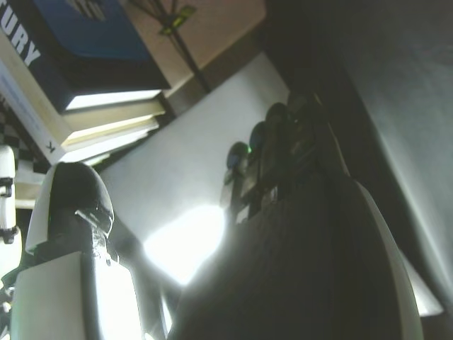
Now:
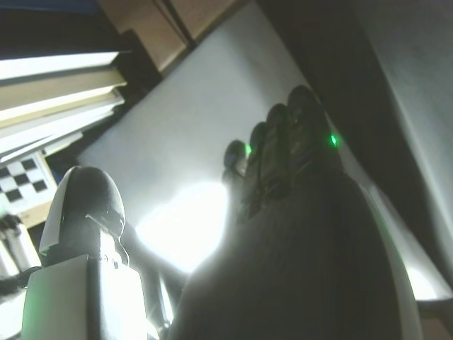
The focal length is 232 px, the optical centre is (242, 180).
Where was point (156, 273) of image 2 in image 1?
[157, 289]
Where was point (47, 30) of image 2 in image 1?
[118, 72]
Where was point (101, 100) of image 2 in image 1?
[144, 124]
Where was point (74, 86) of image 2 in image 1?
[129, 113]
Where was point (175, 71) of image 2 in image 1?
[198, 103]
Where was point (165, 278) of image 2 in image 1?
[165, 291]
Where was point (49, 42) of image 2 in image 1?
[119, 81]
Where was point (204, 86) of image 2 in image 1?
[222, 117]
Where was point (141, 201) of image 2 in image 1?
[154, 215]
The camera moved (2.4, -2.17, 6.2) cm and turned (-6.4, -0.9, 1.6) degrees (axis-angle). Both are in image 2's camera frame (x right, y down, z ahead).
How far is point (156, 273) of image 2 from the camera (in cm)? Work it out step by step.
Same point in image 1: (157, 289)
Lens distortion: small
With the camera's turn undone = (157, 289) rotated by (6.4, 0.9, -1.6) degrees = (167, 260)
Disparity in y = 260 - 273 = -13 px
Pixels from centre = 260 - 180 = 80 px
Depth = (focal length * move down - pixels from centre * move ahead) / disparity = (232 * (-2.17) - 80 * 6.2) / (-13) = (-503.44 - 496) / (-13) = -999.44 / (-13) = 76.9 cm
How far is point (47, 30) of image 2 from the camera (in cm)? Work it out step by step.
Same point in image 1: (118, 72)
Lens distortion: too large to triangulate
Depth by eye ~ 19.4 cm
